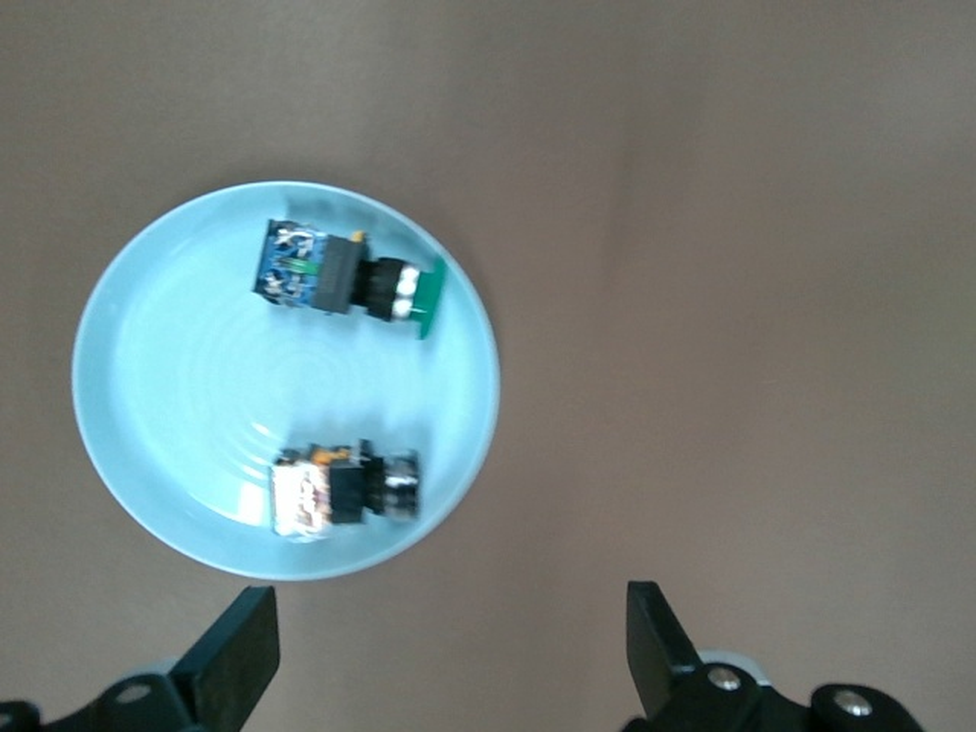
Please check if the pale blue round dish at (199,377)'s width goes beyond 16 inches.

no

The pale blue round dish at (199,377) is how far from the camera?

0.276 metres

